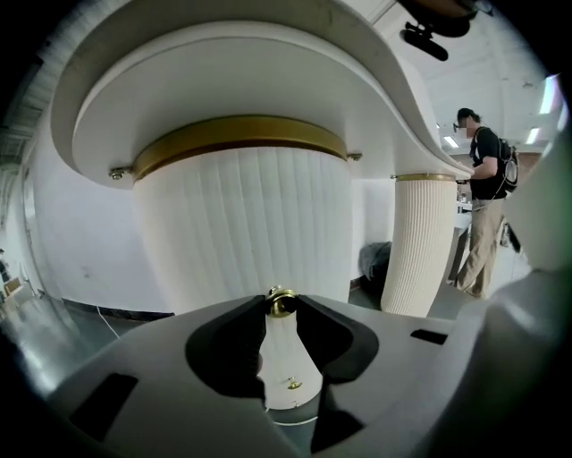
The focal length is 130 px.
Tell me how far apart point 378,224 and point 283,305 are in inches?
37.20

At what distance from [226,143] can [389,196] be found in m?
1.032

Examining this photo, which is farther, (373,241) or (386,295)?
(373,241)

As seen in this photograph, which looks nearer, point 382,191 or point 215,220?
point 215,220

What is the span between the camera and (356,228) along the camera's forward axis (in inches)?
30.44

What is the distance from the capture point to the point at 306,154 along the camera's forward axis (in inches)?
4.65

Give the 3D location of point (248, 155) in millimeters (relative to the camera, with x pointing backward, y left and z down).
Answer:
(-104, 30, -63)

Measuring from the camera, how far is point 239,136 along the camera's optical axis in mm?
99

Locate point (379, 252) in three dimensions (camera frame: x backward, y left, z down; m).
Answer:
(-0.745, -0.598, 0.145)

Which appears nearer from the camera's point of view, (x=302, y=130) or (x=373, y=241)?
(x=302, y=130)

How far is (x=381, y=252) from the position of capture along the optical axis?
2.421 feet

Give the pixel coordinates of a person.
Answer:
(487, 207)

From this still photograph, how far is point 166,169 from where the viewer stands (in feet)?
0.313

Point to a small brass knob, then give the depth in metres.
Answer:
[281,307], 0.107 metres

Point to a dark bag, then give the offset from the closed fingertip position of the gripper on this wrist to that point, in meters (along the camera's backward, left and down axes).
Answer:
(375, 264), offset (-0.626, -0.560, 0.162)

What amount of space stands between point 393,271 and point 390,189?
0.553m

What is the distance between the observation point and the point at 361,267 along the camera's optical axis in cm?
85.3

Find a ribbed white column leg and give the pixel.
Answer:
(420, 242)

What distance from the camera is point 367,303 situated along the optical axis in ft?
2.375

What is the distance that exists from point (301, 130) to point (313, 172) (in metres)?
0.043

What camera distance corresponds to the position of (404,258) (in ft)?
1.633
